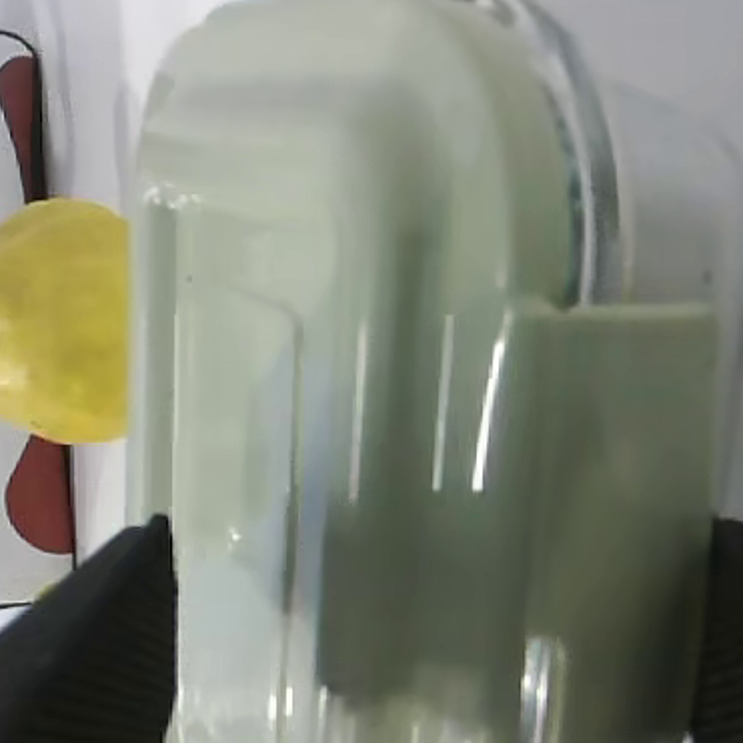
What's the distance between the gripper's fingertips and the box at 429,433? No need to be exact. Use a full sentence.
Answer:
From the fingertips, the distance to the box at 429,433 comes to 3 cm.
